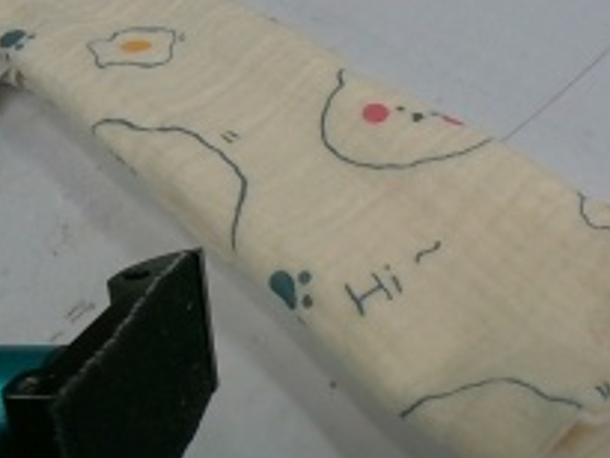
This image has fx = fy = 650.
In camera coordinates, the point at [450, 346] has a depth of 135 millimeters.
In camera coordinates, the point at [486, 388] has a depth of 123 millimeters.
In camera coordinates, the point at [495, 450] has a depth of 115 millimeters.
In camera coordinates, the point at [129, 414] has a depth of 80 millimeters.
